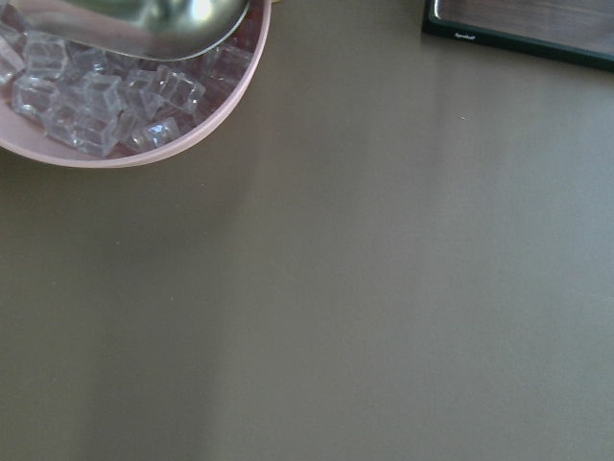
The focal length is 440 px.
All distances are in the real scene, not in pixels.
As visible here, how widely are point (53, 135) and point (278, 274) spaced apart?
17.6cm

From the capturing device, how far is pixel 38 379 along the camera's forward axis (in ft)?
1.042

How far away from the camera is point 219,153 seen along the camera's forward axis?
33.5cm

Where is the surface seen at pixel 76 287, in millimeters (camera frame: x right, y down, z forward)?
(-169, 43, 323)

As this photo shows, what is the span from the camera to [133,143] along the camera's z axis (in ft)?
0.915

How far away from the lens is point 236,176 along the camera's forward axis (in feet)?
1.099

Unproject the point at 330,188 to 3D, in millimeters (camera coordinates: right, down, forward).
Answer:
(17, -31, 339)

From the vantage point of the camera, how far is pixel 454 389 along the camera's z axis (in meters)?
0.335

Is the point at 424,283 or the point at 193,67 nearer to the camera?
the point at 193,67

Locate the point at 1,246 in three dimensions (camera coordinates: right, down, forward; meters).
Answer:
(-0.223, 0.013, 0.322)

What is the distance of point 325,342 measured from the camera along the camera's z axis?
332mm

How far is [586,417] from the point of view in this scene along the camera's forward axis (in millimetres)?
340

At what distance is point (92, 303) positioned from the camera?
323 millimetres

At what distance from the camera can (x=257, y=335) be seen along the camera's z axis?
1.080ft

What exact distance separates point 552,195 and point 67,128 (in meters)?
0.354

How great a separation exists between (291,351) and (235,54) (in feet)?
0.684

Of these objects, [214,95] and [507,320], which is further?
[507,320]

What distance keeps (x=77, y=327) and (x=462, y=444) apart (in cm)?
29.8

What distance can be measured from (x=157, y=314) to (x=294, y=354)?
10.5cm

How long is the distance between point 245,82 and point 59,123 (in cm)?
12.8

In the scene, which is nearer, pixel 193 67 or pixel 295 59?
pixel 193 67
